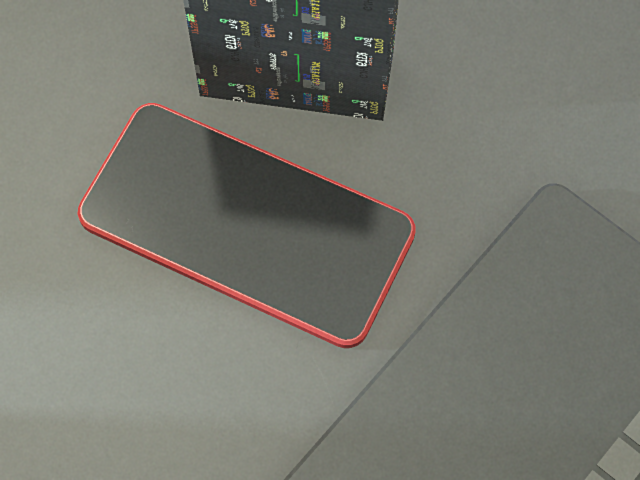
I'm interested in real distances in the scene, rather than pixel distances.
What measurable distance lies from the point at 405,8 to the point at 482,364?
0.191 metres

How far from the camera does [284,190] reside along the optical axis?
0.652 m

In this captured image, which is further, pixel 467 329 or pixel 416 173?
pixel 416 173

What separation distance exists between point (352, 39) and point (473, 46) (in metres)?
0.105

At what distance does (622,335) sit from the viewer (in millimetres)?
622

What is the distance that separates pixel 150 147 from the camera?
66.0 centimetres

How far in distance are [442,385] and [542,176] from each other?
119 mm

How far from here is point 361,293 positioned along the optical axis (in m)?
0.634

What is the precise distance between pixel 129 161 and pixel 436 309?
16.1 centimetres

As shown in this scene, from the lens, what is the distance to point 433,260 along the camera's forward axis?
648mm

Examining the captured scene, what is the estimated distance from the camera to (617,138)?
67.1 cm

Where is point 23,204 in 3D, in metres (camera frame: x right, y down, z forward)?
(-0.140, -0.017, 0.659)

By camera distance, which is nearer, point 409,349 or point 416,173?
point 409,349

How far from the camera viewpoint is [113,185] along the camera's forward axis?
653mm

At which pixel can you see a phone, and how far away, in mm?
(248, 224), 646 mm

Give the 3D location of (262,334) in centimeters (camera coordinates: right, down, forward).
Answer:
(-2.6, 4.3, 63.5)

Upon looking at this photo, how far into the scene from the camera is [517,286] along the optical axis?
24.84 inches

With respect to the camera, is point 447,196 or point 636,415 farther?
point 447,196
